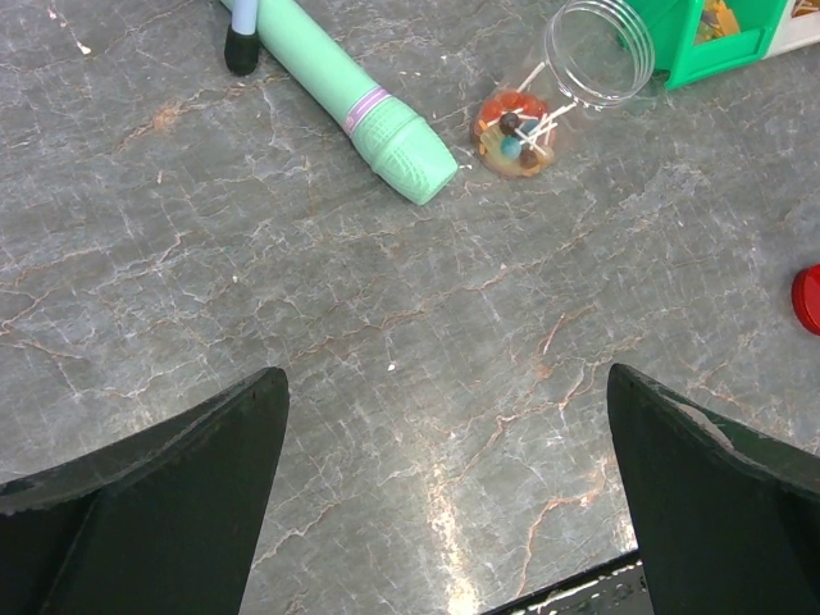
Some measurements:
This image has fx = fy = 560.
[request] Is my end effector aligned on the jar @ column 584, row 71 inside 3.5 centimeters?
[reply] no
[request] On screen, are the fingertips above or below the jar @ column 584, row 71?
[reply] In the camera image, the fingertips are below the jar @ column 584, row 71.
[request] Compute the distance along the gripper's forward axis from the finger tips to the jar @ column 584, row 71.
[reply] Still 21.2 centimeters.
